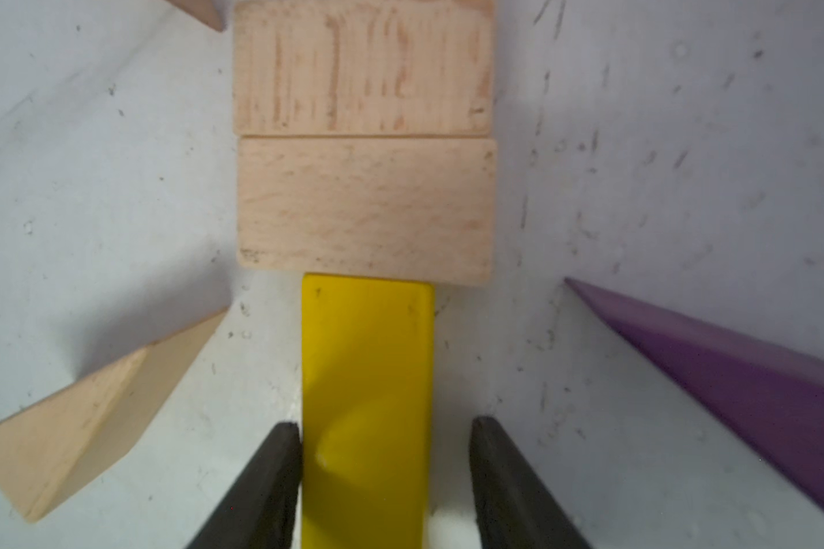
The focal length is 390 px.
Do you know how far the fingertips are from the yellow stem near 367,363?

21 mm

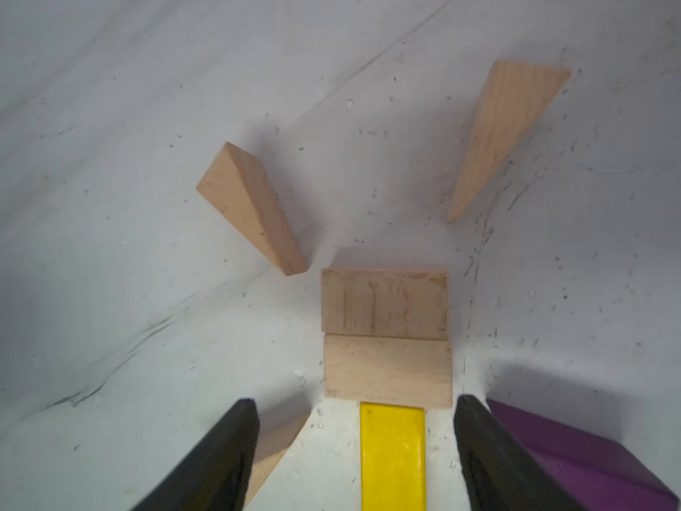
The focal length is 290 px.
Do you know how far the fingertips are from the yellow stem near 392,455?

66 mm

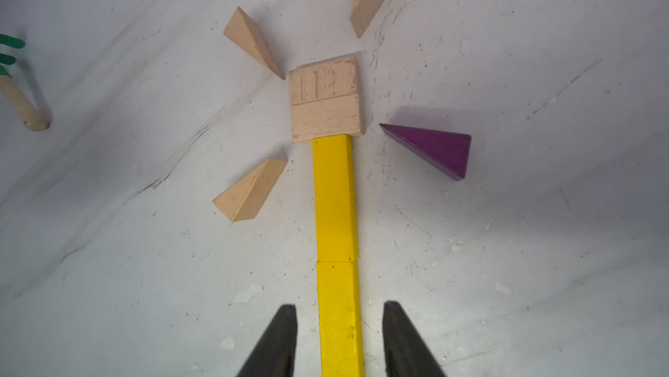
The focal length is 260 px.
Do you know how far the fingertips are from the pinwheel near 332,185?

120 mm

